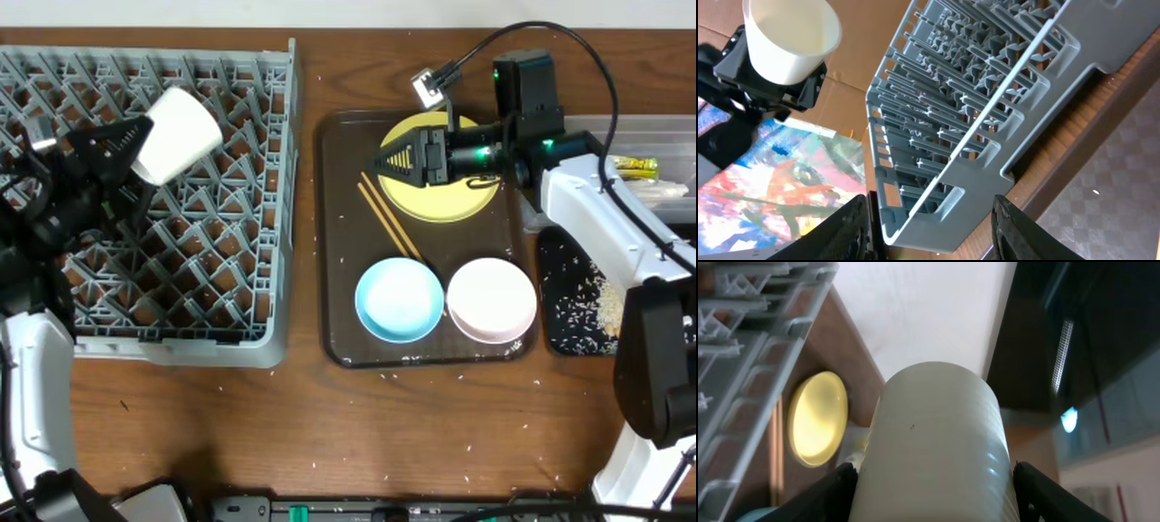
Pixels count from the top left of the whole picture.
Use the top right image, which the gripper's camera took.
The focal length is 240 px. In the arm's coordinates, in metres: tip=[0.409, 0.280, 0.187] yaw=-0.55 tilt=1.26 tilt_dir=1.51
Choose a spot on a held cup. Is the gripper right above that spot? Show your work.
Held cup: pixel (793, 36)
Where the gripper would land: (1126, 247)
Error right in the image ≈ -0.095 m
Error up in the image ≈ 0.160 m
Image right, in the arm's axes = (cos(yaw), sin(yaw)) = (cos(-0.55), sin(-0.55)) = (0.853, -0.523)
Image up, in the arm's axes = (-sin(yaw), cos(yaw)) = (0.523, 0.853)
Move = error right × image right + error up × image up = -0.095 × (0.853, -0.523) + 0.160 × (0.523, 0.853) = (0.003, 0.186) m
Target = tip + move = (0.409, 0.280) + (0.003, 0.186) = (0.412, 0.466) m
Length of the move = √(0.003² + 0.186²) = 0.186 m
Lined up (within 0.02 m)? 0.186 ≥ 0.02, so no
